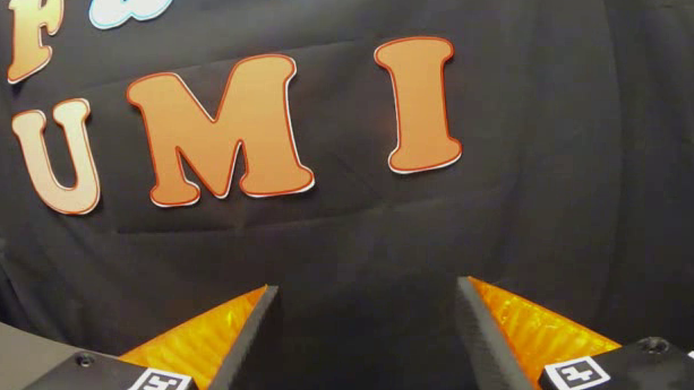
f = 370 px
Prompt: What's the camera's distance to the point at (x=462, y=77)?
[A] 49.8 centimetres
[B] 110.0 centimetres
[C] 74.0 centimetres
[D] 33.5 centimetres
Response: C

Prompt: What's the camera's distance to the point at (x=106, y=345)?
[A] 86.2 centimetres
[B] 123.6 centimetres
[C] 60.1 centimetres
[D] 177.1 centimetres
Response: A

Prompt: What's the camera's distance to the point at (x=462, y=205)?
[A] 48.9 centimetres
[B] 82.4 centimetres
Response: B

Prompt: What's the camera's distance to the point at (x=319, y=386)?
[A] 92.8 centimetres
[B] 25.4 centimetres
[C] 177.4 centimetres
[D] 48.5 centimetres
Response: A

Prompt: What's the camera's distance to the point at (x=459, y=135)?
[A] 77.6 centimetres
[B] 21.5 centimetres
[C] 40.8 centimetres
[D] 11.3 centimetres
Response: A

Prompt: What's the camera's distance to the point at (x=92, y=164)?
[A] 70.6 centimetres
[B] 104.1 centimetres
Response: A

